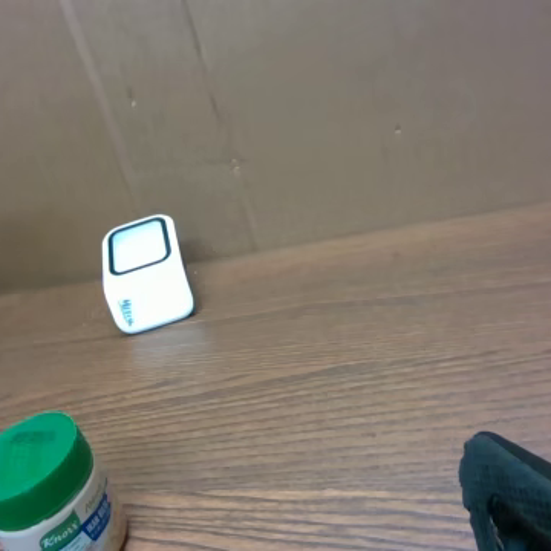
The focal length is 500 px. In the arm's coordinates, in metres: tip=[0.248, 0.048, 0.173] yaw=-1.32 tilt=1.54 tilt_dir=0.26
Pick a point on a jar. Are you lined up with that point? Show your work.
Jar: pixel (43, 499)
Where the gripper would land if it went straight down: below the image
Error right in the image ≈ -0.132 m
Error up in the image ≈ 0.107 m
Image right, in the arm's axes = (cos(yaw), sin(yaw)) = (cos(-1.32), sin(-1.32)) = (0.248, -0.969)
Image up, in the arm's axes = (-sin(yaw), cos(yaw)) = (0.969, 0.248)
Move = error right · image right + error up · image up = -0.132 · (0.248, -0.969) + 0.107 · (0.969, 0.248) = (0.071, 0.154) m
Goal = tip + move = (0.248, 0.048) + (0.071, 0.154) = (0.319, 0.202) m
Length of the move = √(0.071² + 0.154²) = 0.170 m
Lined up (within 0.02 m)? 0.170 ≥ 0.02, so no
